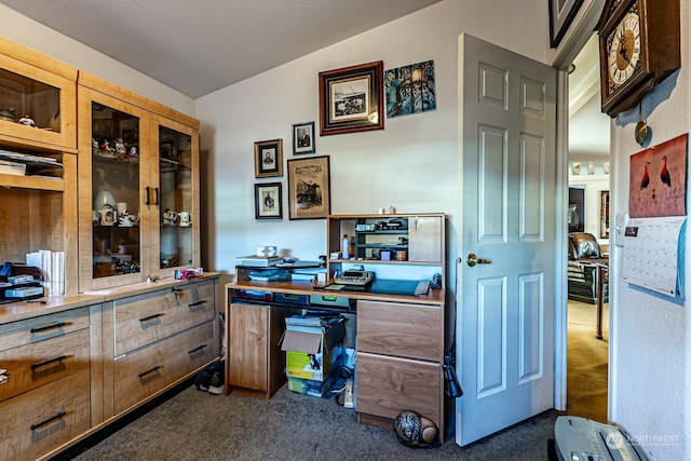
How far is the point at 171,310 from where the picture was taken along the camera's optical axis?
6.88 feet

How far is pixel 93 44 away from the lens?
2025 mm

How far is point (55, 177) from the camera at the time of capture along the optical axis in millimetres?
1662

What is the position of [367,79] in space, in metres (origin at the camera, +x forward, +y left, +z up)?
(2.32, -0.17, 1.16)

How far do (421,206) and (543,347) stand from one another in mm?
1172

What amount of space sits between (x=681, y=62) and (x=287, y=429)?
7.37ft

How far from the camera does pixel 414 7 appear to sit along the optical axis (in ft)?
6.97

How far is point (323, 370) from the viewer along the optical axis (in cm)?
208

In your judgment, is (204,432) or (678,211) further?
(204,432)

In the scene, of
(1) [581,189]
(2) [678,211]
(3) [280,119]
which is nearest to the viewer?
(2) [678,211]

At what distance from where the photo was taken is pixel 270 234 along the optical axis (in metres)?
2.69

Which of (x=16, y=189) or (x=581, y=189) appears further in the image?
(x=581, y=189)

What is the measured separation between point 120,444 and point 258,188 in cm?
192

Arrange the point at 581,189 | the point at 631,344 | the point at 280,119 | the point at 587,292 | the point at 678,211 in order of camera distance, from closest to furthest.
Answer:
the point at 678,211 < the point at 631,344 < the point at 280,119 < the point at 587,292 < the point at 581,189

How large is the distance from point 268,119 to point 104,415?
232 cm

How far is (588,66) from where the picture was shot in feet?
9.48

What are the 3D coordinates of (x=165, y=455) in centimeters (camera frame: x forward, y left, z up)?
(158, 94, -118)

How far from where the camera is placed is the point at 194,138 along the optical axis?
253cm

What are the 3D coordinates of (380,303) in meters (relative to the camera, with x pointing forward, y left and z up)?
(1.78, -0.21, -0.43)

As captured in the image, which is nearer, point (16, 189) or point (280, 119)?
point (16, 189)

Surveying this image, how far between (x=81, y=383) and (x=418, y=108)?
2617 millimetres

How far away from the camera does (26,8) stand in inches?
66.1

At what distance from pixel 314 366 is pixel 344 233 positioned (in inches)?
38.3
